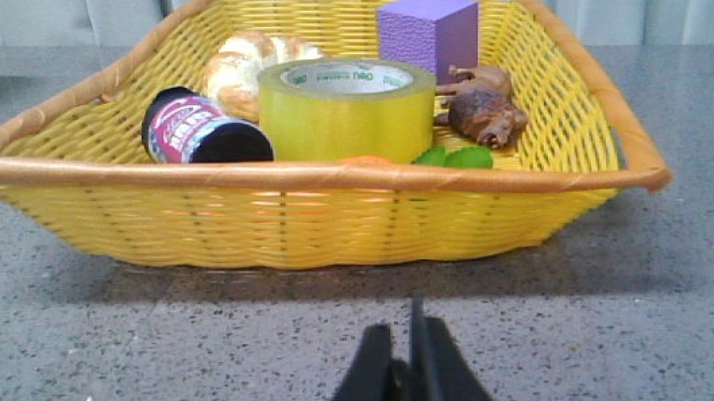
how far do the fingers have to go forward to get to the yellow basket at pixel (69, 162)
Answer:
14.4cm.
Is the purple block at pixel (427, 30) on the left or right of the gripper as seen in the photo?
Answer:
Right.
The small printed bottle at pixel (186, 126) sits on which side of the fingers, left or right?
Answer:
Left.
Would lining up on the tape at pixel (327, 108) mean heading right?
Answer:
No.
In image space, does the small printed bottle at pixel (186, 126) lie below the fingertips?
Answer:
No.
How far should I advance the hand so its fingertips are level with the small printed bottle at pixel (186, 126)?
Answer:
24.1cm.
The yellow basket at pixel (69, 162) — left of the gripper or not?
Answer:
Yes.
